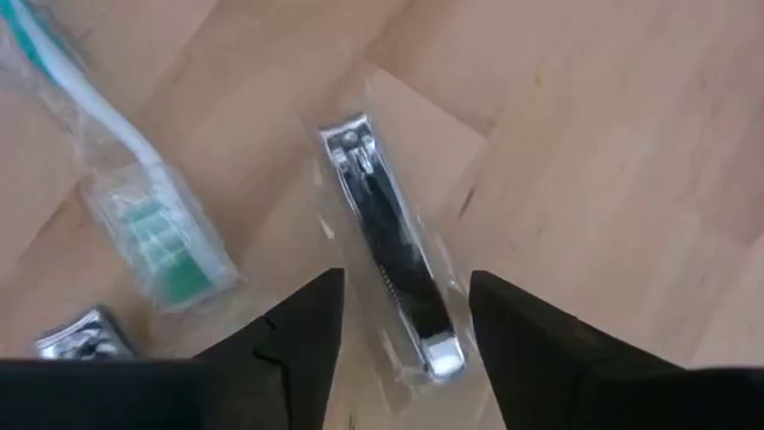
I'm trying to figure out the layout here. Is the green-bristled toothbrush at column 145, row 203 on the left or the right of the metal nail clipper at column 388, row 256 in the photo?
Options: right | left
left

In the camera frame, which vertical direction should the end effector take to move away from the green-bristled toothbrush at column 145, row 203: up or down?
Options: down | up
down

